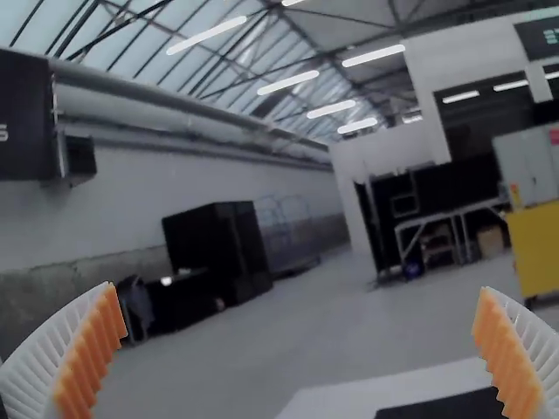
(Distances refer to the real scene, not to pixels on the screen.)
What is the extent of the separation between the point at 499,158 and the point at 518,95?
108.2 cm

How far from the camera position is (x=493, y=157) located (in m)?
6.70

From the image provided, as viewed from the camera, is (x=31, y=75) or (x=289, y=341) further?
(x=289, y=341)

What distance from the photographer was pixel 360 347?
13.876 feet

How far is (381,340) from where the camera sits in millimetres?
4264

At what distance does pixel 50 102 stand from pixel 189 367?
3.18 m

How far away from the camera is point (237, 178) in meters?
8.05

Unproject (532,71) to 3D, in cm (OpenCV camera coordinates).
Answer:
(360.4, -229.6, 637.8)

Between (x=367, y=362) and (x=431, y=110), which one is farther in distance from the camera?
(x=431, y=110)

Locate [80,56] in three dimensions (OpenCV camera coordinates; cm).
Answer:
(-279.5, -205.4, 518.6)

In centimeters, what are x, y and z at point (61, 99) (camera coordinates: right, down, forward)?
(-280.6, -138.6, 483.2)

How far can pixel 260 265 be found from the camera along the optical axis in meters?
7.91

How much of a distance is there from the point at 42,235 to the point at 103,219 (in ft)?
3.37

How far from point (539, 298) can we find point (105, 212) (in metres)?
4.88

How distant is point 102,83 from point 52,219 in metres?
1.66

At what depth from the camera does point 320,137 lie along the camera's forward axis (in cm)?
975.0

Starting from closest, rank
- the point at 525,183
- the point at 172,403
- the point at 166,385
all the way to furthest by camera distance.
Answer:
the point at 172,403 < the point at 166,385 < the point at 525,183

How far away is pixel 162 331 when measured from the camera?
22.115ft

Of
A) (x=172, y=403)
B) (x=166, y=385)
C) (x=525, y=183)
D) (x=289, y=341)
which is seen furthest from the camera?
(x=525, y=183)

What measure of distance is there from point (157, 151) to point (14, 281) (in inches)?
122.24

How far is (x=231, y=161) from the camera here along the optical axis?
8009mm

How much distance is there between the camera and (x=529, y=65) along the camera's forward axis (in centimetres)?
638.1
